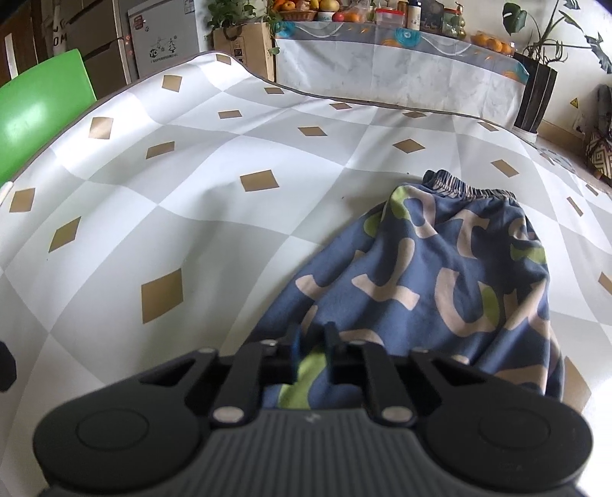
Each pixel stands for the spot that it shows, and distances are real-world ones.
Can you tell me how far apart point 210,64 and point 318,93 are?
855 mm

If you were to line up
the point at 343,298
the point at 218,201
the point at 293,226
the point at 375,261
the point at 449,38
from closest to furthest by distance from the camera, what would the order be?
the point at 343,298 < the point at 375,261 < the point at 293,226 < the point at 218,201 < the point at 449,38

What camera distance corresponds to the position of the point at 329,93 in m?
1.23

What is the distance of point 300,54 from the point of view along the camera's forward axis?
1.11 m

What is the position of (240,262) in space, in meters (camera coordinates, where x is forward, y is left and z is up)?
(0.225, 0.058, 0.001)

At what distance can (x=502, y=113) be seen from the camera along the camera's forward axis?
39.82 inches

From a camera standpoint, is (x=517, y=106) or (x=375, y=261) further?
(x=517, y=106)

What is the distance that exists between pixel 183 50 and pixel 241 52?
34.8 cm

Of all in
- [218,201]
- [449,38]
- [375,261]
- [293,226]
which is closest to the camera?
[375,261]

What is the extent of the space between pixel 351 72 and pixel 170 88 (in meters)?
1.00

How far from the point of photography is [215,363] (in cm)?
8.3

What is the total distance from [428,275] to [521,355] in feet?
0.33

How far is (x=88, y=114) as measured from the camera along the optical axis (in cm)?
33.0

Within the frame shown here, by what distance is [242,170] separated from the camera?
1.149ft

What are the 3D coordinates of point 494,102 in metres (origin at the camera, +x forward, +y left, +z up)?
(0.991, -0.870, 0.770)

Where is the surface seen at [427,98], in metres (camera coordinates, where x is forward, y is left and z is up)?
(1.115, -0.546, 0.787)

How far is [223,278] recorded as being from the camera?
8.53 inches

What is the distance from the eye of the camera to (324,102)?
1.931 ft

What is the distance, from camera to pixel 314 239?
252mm

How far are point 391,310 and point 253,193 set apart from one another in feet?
0.70

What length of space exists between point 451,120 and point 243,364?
2.013 ft

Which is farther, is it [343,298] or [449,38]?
[449,38]
